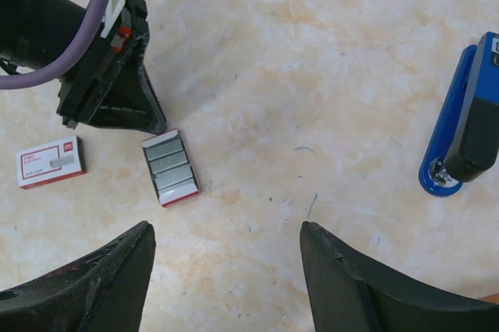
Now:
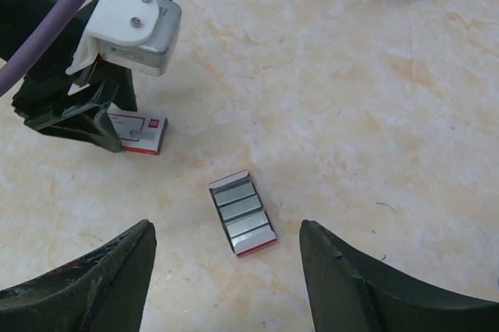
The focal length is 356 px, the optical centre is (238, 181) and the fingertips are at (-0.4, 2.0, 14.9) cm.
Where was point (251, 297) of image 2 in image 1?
[212, 274]
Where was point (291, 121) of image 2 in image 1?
[196, 102]
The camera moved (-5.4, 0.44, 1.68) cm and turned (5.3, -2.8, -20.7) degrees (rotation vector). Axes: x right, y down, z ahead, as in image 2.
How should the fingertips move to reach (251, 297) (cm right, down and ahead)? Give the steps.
Same point in image 1: (212, 274)
Lens distortion: small
Without the rotation = (212, 274) rotated by (-5.3, 2.8, 20.7) degrees = (191, 296)
Shift in x = 191 - 251 = -60 px
Pixels from centre = 191 - 238 = -47 px
Depth = (focal length * move right - pixels from centre * move ahead) / shift = (356 * (-5.4) - (-47) * 1.68) / (-60) = (-1922.4 - (-78.96)) / (-60) = -1843.44 / (-60) = 30.7 cm
Right of the camera = (x - centre x) * depth / focal length = (251 - 238) * 30.7 / 356 = 1.1 cm
Down from the camera = (y - centre y) * depth / focal length = (297 - 181) * 30.7 / 356 = 10.0 cm
Offset = (right, down, depth) - fingertips = (1.1, 10.0, 30.7) - (-0.4, 2.0, 14.9) = (1.5, 8.0, 15.8) cm
Between the fingers? no
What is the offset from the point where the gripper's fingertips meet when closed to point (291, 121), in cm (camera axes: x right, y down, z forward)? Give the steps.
Same point in image 1: (196, 102)
Lens distortion: small
Without the rotation = (196, 102) rotated by (-5.3, 2.8, 20.7) degrees = (238, 129)
Shift in x = 238 - 291 = -53 px
Pixels from centre = 238 - 238 = 0 px
Depth = (focal length * move right - pixels from centre * move ahead) / shift = (356 * (-5.4) - 0 * 1.68) / (-53) = (-1922.4 - 0) / (-53) = -1922.4 / (-53) = 36.3 cm
Right of the camera = (x - centre x) * depth / focal length = (291 - 238) * 36.3 / 356 = 5.4 cm
Down from the camera = (y - centre y) * depth / focal length = (121 - 181) * 36.3 / 356 = -6.1 cm
Offset = (right, down, depth) - fingertips = (5.4, -6.1, 36.3) - (-0.4, 2.0, 14.9) = (5.8, -8.1, 21.4) cm
Between the fingers? no
